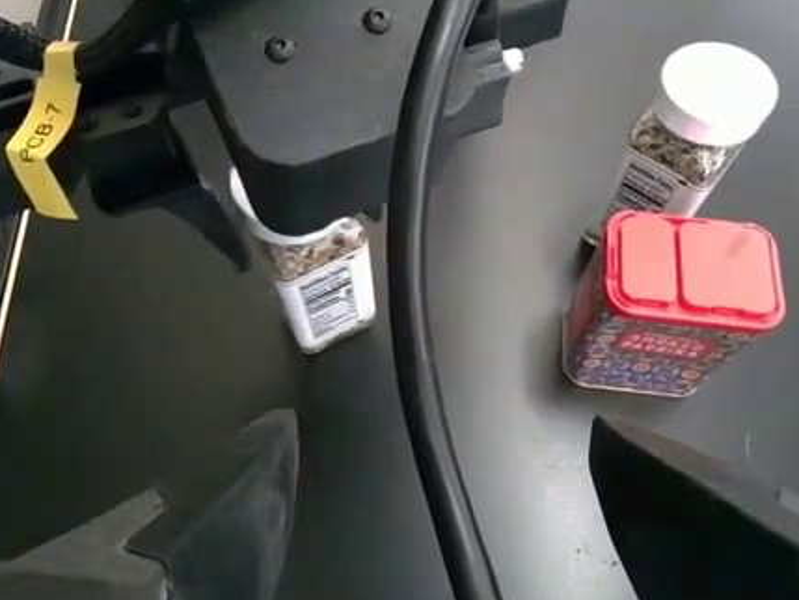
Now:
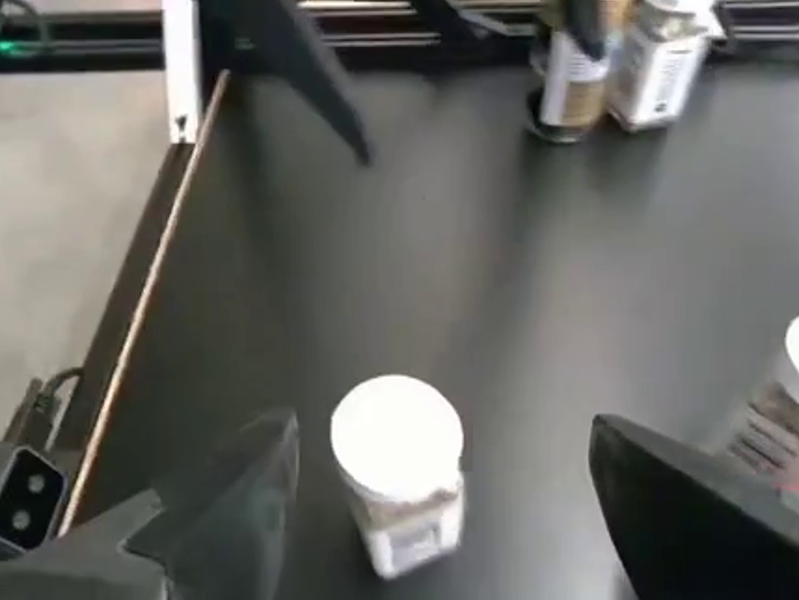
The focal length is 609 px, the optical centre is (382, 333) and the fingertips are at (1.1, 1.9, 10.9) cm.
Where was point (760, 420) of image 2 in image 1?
[639, 158]
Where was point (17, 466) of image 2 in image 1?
out of view
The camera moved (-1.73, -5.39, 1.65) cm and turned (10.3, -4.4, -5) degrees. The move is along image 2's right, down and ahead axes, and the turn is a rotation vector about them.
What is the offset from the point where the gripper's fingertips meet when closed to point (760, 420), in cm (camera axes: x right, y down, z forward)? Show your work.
Match in image 1: (639, 158)
Lens distortion: small
Without the rotation = (639, 158) rotated by (-10.3, 4.4, 5) degrees = (697, 292)
Parallax in y = 292 - 420 = -128 px
Pixels from centre = 292 - 333 = -41 px
Depth = (focal length * move down - pixels from centre * move ahead) / parallax = (609 * (-5.39) - (-41) * 1.65) / (-128) = (-3282.51 - (-67.65)) / (-128) = -3214.86 / (-128) = 25.1 cm
Right of the camera: about 15.8 cm
Down from the camera: about 3.6 cm
Offset = (right, down, depth) - fingertips = (15.8, 3.6, 25.1) - (1.1, 1.9, 10.9) = (14.7, 1.7, 14.2) cm
Between the fingers? no
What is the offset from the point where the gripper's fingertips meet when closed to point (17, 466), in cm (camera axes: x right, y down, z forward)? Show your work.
Match in image 1: out of view, so can't triangulate
Estimated depth: about 28.9 cm
Right of the camera: about -17.5 cm
Down from the camera: about 6.4 cm
Offset = (right, down, depth) - fingertips = (-17.5, 6.4, 28.9) - (1.1, 1.9, 10.9) = (-18.6, 4.5, 18.0) cm
Between the fingers? no
